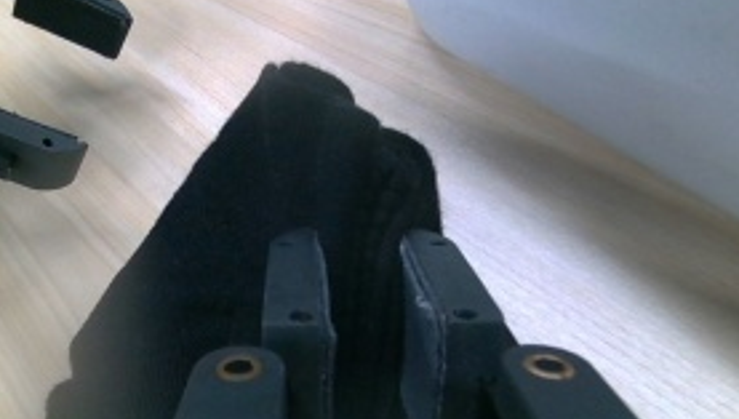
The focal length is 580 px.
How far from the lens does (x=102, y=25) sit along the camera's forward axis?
0.21 meters

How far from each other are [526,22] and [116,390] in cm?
12.0

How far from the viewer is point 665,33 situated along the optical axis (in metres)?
0.11

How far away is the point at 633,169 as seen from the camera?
0.16m

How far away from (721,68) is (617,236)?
55mm

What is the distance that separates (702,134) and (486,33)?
6.0 cm

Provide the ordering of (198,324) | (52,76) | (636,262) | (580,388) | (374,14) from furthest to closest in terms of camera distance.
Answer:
(52,76)
(374,14)
(636,262)
(198,324)
(580,388)

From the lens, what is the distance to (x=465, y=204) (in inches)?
6.66

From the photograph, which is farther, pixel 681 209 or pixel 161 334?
pixel 681 209

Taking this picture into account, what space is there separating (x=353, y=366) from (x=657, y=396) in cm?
7.6

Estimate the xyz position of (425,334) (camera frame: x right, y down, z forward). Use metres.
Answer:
(0.007, 0.017, 0.080)

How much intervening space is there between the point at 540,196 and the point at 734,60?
6.5 cm

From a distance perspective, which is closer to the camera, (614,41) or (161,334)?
(161,334)

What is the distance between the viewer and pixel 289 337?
0.07 meters

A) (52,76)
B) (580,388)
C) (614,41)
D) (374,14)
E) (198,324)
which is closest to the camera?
(580,388)

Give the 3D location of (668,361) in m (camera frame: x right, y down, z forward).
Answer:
(0.067, 0.035, 0.136)

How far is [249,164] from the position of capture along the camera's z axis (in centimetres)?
10.7

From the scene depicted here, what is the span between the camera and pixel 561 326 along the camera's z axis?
14.6cm

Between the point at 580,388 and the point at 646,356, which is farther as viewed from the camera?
the point at 646,356

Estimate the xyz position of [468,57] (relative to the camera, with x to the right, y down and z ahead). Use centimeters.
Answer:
(2.9, -4.6, 18.3)

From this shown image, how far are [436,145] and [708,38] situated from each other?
8.5 centimetres

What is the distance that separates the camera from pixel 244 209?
10.5 centimetres

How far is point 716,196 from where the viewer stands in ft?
0.46
